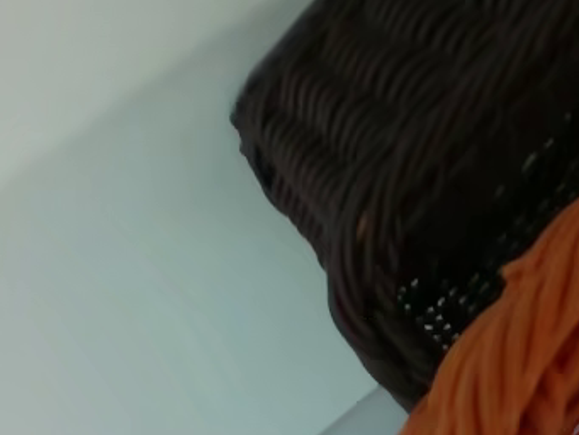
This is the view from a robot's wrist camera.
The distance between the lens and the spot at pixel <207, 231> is 35.7 centimeters.
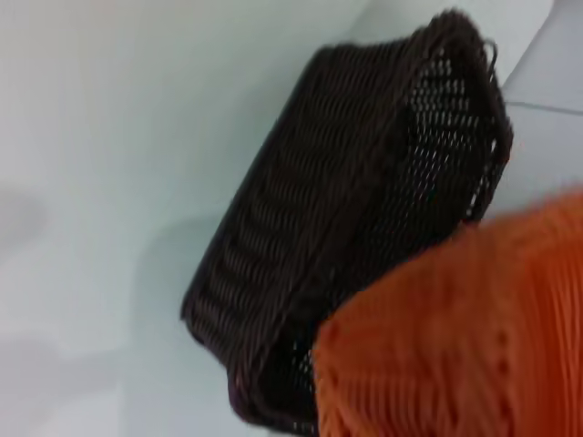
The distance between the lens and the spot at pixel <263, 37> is 37.0 centimeters.
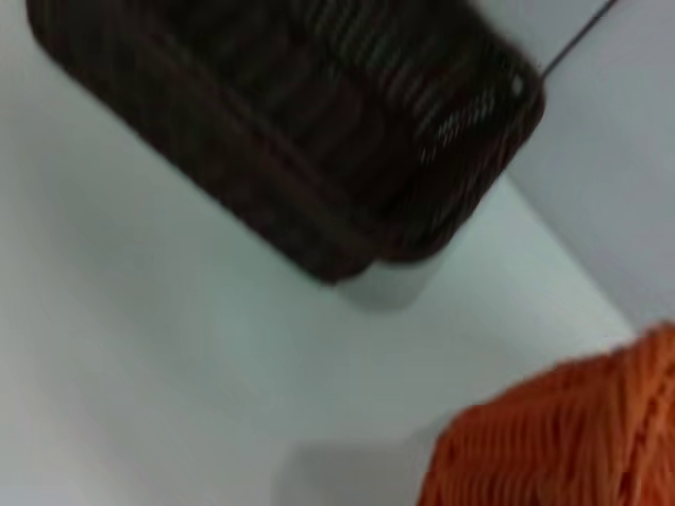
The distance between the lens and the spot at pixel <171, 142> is 35.9 centimeters.
